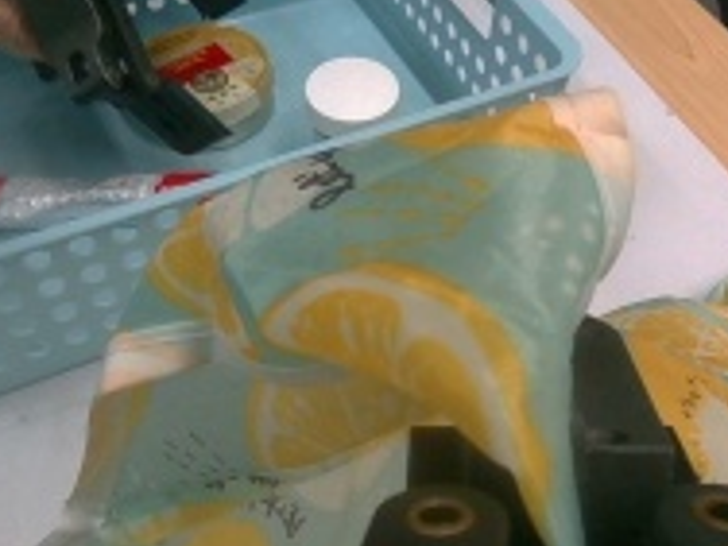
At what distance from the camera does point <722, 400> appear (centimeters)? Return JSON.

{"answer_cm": 27.8}

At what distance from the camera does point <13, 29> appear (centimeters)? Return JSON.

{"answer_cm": 34.6}

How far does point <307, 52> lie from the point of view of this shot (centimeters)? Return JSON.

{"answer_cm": 47.4}

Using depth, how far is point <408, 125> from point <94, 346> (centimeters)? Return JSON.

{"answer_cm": 15.0}

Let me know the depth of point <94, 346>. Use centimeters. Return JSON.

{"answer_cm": 34.3}

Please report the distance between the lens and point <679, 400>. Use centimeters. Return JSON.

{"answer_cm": 27.7}

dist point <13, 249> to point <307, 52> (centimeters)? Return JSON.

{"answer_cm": 23.6}

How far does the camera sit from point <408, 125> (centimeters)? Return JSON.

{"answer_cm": 32.0}

